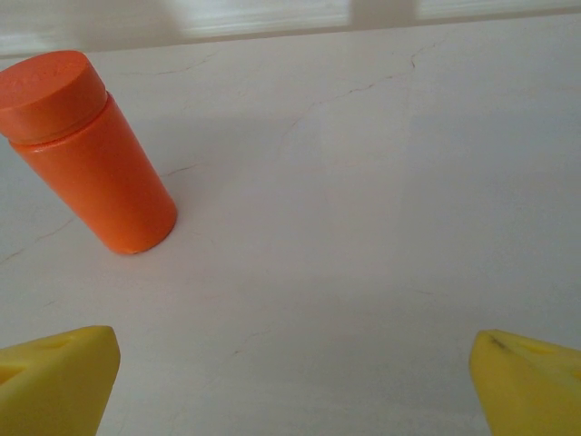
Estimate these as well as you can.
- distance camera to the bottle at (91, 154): 17.1cm.
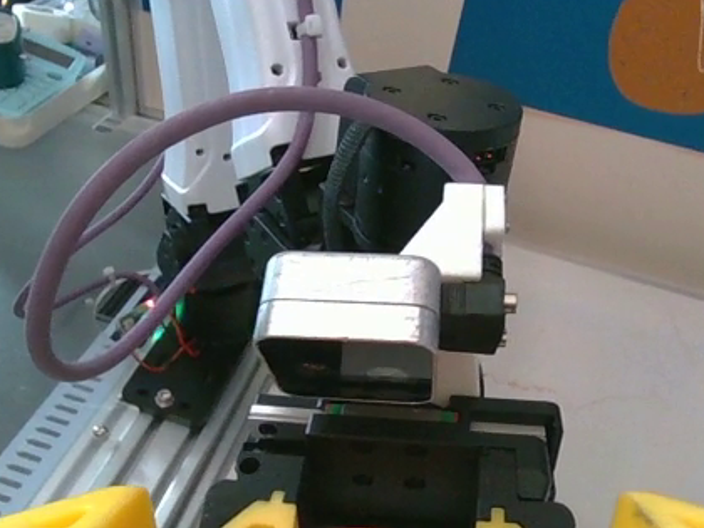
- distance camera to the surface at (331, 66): 31.1cm.
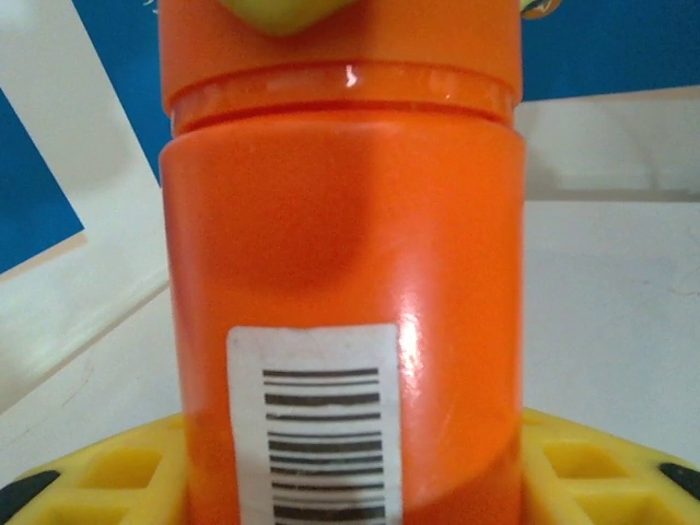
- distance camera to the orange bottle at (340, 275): 5.0cm.
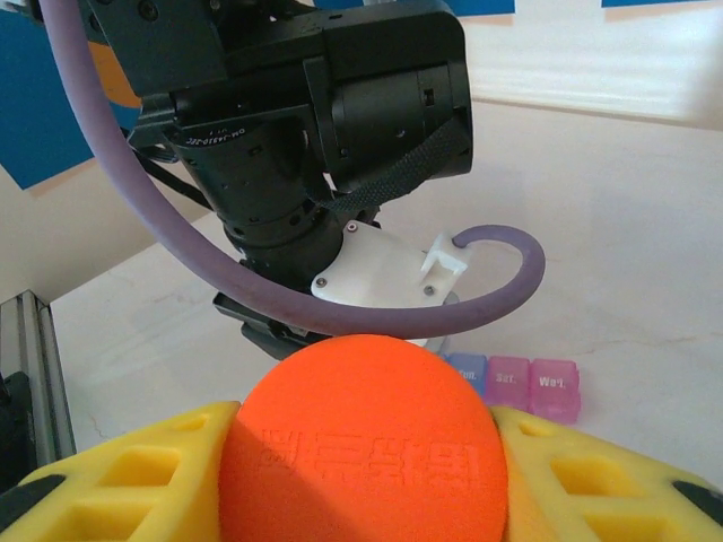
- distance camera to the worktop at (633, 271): 36.7cm.
